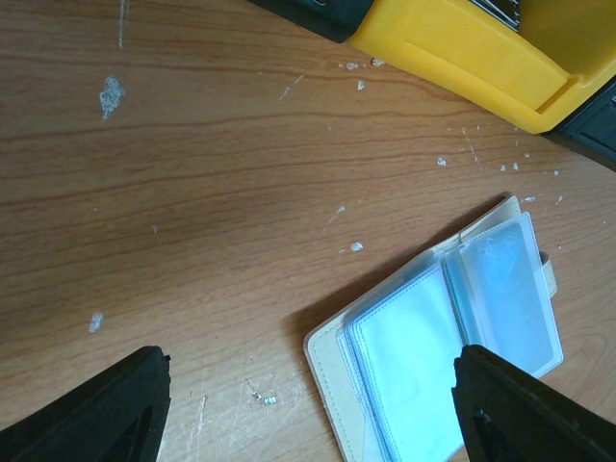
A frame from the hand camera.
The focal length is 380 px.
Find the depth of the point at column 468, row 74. 14.6 cm.
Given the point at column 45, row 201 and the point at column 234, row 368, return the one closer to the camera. The point at column 45, row 201.
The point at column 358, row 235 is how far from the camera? 16.7 cm.
